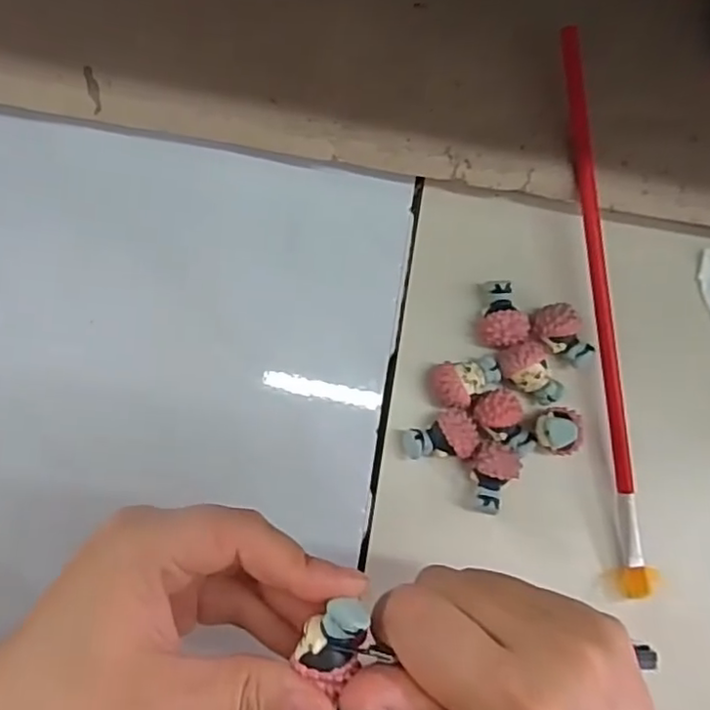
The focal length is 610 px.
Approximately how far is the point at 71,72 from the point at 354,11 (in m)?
0.13

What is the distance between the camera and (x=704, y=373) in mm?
319

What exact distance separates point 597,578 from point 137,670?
0.671 feet

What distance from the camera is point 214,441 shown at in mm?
277

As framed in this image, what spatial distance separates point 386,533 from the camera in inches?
10.73

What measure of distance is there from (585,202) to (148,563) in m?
0.23

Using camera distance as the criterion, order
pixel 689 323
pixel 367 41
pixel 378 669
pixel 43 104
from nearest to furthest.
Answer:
pixel 378 669, pixel 43 104, pixel 367 41, pixel 689 323

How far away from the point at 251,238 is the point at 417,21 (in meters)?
0.13

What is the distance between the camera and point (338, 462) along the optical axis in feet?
0.91

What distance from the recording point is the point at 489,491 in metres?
0.27

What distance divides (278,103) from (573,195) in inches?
5.46

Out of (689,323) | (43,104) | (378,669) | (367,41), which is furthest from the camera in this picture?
(689,323)

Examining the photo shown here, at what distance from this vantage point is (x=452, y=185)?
0.981ft

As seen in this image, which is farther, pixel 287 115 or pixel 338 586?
pixel 287 115

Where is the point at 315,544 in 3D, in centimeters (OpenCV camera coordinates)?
(-1.9, 8.2, 27.1)

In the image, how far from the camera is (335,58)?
276mm

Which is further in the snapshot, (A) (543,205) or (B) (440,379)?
(A) (543,205)

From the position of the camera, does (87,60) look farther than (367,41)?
No

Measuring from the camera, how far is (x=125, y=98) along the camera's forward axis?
0.836 ft

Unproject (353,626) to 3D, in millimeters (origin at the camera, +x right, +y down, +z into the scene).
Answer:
(-2, 74, 175)

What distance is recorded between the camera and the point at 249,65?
26.5 cm

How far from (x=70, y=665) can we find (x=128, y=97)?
22.4cm

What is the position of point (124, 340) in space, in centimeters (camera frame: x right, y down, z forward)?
(-10.8, -0.7, 26.8)
